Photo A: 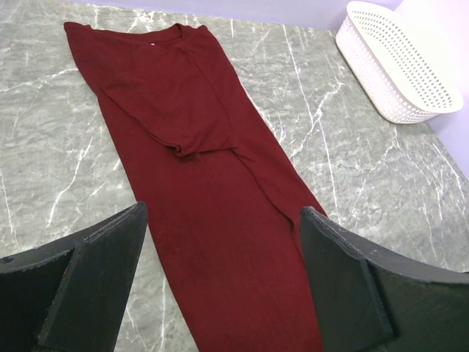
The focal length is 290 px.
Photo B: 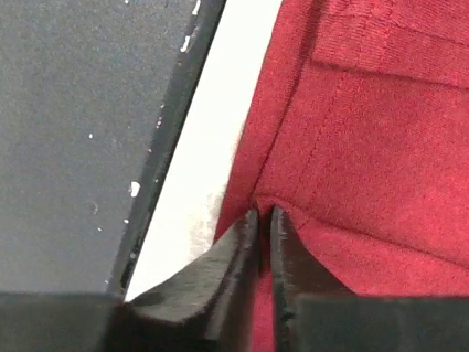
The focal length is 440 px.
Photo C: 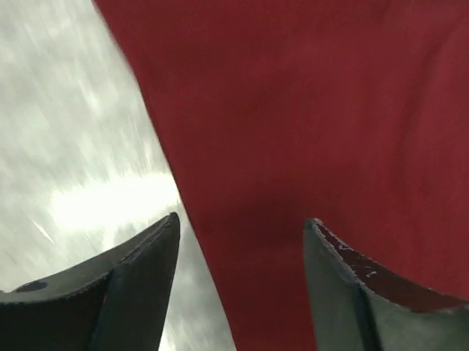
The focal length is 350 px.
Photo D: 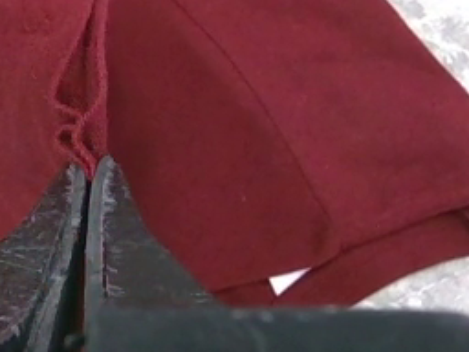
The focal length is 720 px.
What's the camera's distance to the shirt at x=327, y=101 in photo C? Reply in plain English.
Roughly 25.8cm from the viewpoint.
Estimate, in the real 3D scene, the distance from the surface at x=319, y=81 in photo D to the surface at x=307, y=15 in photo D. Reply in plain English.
Roughly 3.4cm.
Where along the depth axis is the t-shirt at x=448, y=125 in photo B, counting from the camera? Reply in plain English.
Somewhere near 13.1cm.
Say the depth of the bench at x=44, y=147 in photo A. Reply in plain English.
36.6cm from the camera.
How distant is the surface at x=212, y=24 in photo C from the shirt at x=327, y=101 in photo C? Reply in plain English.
They're about 10.0cm apart.
